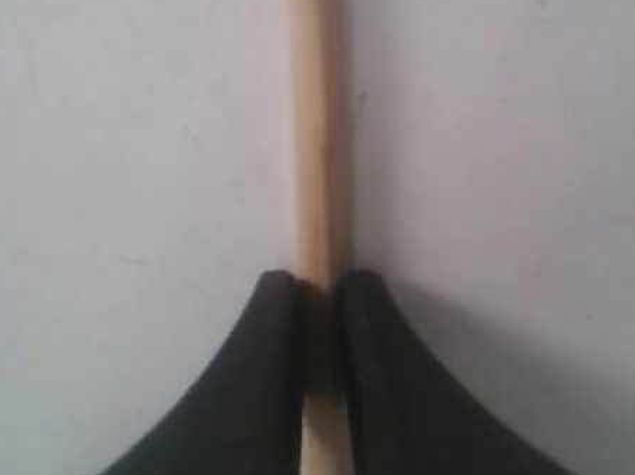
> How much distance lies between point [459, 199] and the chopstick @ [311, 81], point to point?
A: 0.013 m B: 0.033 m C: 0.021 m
B
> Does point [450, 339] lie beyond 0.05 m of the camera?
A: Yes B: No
A
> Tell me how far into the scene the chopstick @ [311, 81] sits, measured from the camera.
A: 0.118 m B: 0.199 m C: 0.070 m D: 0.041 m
A
